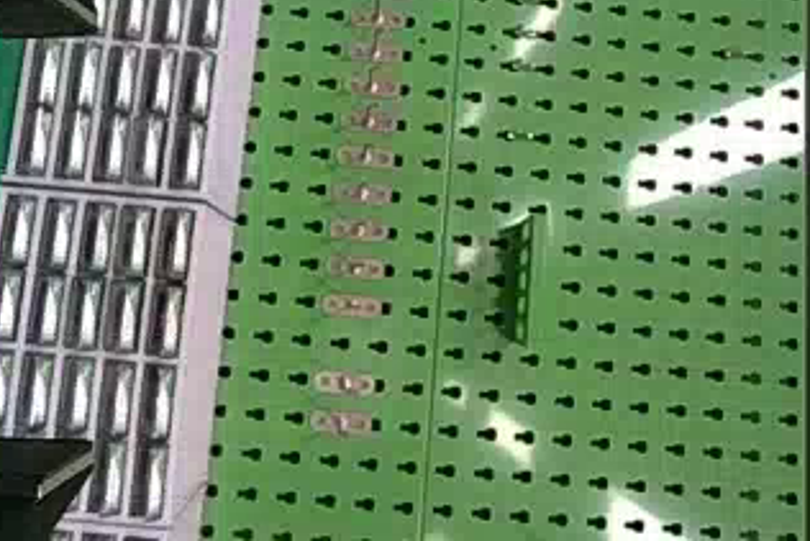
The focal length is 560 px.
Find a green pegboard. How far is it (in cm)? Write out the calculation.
Location: (598, 106)
Edges: (240, 232), (804, 234)
Size in pixels = √((804 - 240)² + (234 - 232)²) = 564 px
Physical size ≈ 76.8 cm
Distance = focal length · physical size / size in pixels = 560 · 76.8 / 564 = 76.3 cm
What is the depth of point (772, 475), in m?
0.713
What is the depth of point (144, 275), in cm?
56.9
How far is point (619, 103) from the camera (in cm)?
76.6
